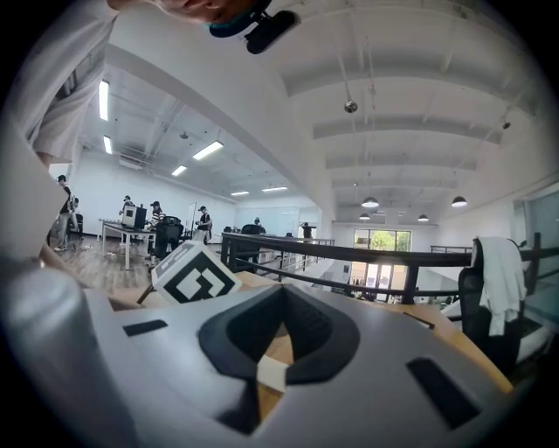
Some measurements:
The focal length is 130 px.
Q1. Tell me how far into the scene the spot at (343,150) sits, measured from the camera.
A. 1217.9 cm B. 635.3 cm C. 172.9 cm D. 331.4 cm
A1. D

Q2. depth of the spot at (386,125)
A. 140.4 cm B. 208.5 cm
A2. B

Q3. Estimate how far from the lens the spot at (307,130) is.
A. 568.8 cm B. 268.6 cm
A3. B

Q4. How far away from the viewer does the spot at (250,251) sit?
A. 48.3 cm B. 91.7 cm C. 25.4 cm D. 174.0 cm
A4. D

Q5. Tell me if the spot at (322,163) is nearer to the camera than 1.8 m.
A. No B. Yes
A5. A

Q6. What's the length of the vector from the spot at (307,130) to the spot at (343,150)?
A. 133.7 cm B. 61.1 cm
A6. A

